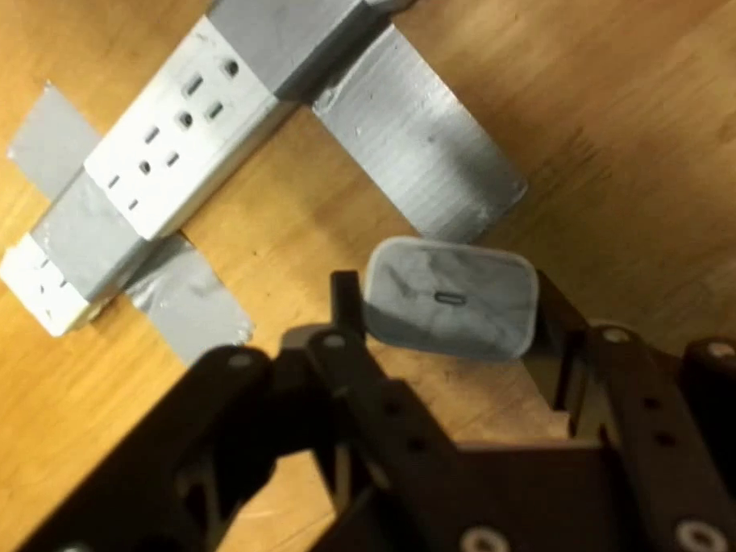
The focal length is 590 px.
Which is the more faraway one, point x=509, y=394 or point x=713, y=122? point x=509, y=394
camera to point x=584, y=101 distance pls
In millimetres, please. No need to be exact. 226mm
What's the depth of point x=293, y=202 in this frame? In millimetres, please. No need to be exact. 268mm
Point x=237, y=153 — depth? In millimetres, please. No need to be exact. 247mm
